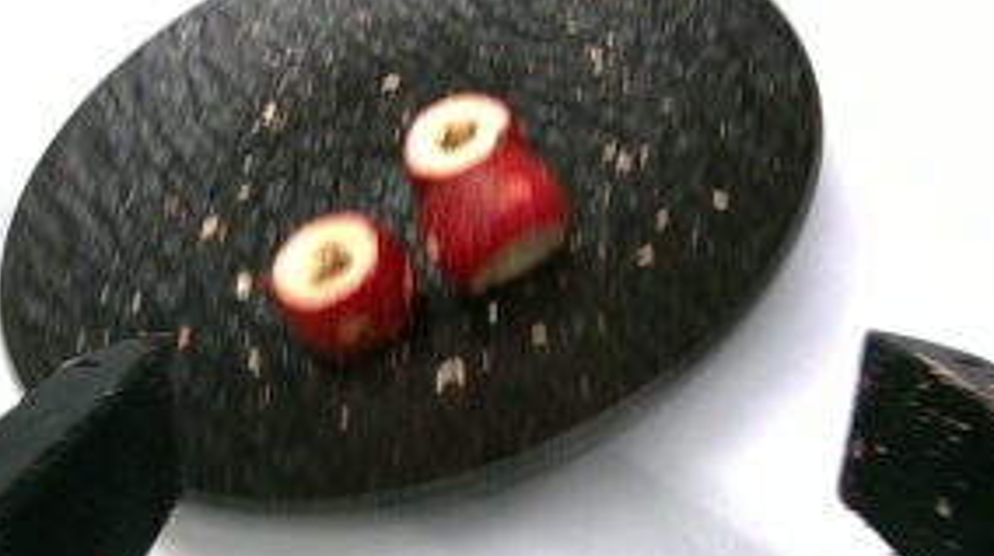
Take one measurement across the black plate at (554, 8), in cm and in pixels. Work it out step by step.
True span ≈ 16.6 cm
Edges: (173, 332), (786, 25)
Apparent span = sqrt((786 - 173)^2 + (332 - 25)^2) = 686 px
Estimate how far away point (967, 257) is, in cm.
16.0
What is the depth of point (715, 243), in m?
0.15
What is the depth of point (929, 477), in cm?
7.7
